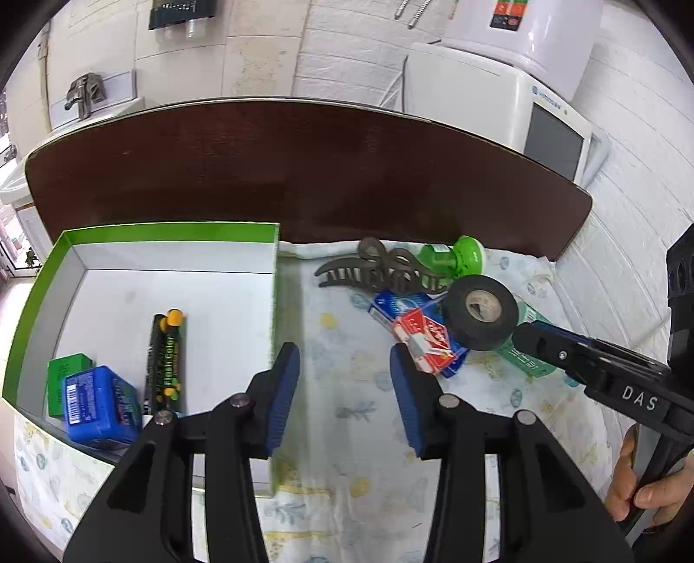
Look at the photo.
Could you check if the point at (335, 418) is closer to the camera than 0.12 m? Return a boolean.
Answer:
False
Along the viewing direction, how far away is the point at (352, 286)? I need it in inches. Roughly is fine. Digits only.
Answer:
10
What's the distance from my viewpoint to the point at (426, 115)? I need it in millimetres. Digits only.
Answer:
425
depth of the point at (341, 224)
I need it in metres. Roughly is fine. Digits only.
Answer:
0.27
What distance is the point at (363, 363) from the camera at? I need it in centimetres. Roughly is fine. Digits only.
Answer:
22
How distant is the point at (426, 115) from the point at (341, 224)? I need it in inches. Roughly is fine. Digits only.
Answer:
14
